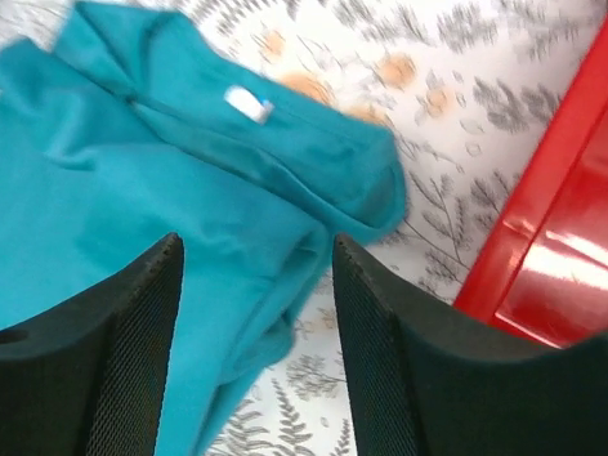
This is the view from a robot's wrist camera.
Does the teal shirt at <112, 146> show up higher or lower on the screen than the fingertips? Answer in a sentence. The teal shirt at <112, 146> is higher in the image.
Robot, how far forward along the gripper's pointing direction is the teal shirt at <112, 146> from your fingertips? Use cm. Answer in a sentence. The teal shirt at <112, 146> is 9.8 cm ahead.
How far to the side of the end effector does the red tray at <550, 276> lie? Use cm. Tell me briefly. From here, 13.5 cm right.
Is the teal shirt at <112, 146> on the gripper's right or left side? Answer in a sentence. I'd say left.
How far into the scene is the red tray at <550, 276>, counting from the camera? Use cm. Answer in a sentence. That's 23.2 cm.
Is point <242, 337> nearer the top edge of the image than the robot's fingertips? No.
